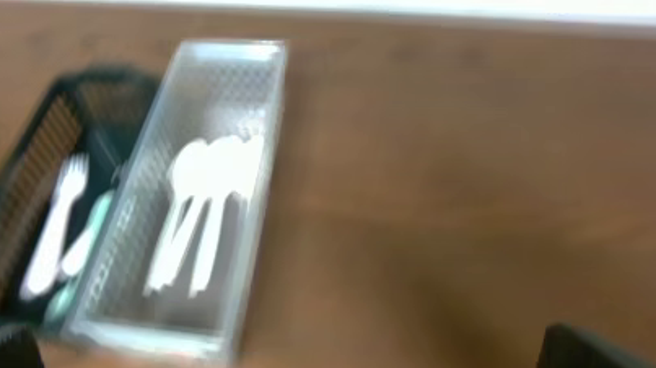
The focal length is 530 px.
depth to point [513, 186] (centimeters)	57.1
dist point [57, 170] to point [513, 186] (centimeters)	49.0
point [12, 92] depth from viewpoint (centimeters)	66.5
depth of point [427, 67] (centimeters)	68.2
point [632, 266] distance to camera (centimeters)	51.6
farther of point [111, 219] and point [643, 176]	point [643, 176]
point [57, 170] camera depth (centimeters)	55.6
Euclidean distance point [12, 92] to point [632, 266] (centimeters)	74.5
